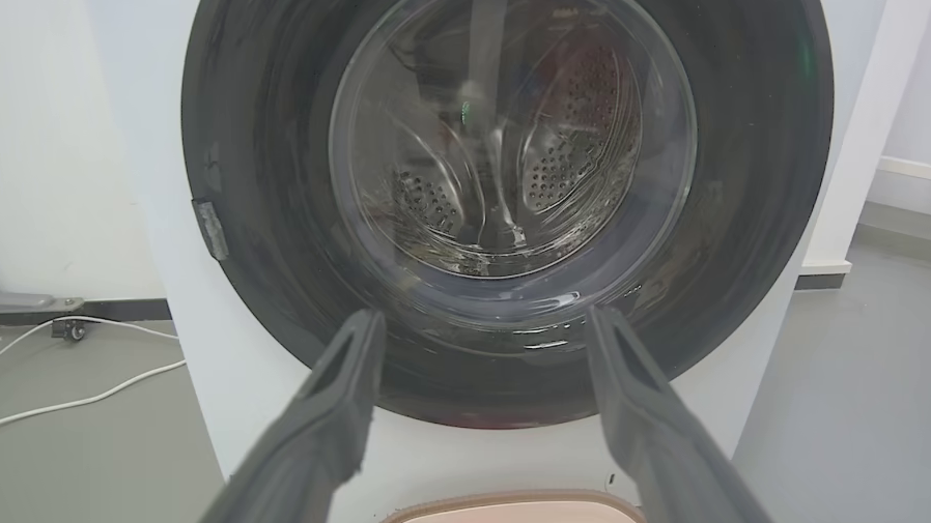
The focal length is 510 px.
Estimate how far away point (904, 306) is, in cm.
123.8
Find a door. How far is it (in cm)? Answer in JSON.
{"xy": [263, 136], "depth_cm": 37.0}
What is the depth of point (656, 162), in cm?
46.5
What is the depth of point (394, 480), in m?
0.586
